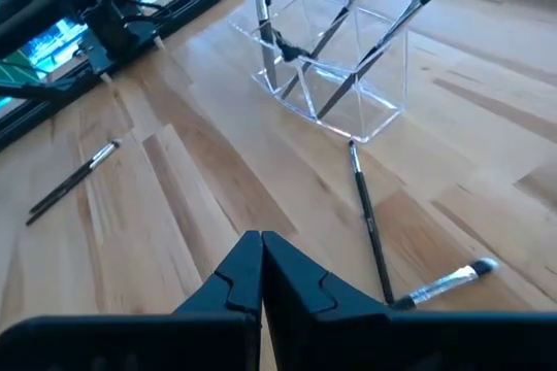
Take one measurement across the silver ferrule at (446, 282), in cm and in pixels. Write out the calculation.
Real span ≈ 4.0 cm
Edge pixels: (411, 298), (474, 271)
Span in pixels = √((474 - 411)² + (298 - 271)²) = 69 px
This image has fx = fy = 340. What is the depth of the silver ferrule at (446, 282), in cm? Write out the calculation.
Depth = focal length · real span / span in pixels = 340 · 4.0 / 69 = 19.7 cm
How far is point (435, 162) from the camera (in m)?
0.252
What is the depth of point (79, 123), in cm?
50.5
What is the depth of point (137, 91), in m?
0.493
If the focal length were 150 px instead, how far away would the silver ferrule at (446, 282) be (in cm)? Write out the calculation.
Depth = focal length · real span / span in pixels = 150 · 4.0 / 69 = 8.7 cm
